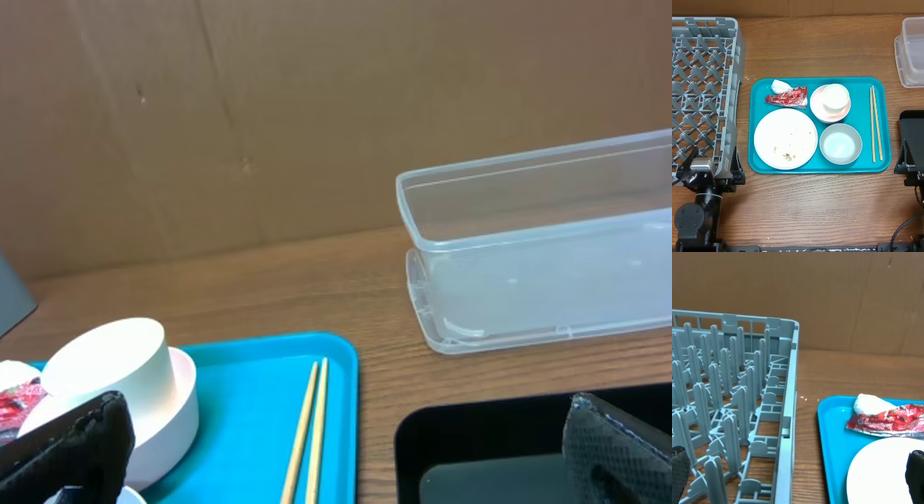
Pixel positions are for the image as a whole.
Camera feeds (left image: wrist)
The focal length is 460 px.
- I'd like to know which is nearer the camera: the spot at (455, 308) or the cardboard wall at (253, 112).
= spot at (455, 308)
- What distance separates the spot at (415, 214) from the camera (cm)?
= 49.1
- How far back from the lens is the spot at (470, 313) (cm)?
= 37.3
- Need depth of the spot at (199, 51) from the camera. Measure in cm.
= 54.1
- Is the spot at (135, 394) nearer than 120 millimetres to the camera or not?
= No.
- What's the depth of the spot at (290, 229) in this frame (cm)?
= 64.7
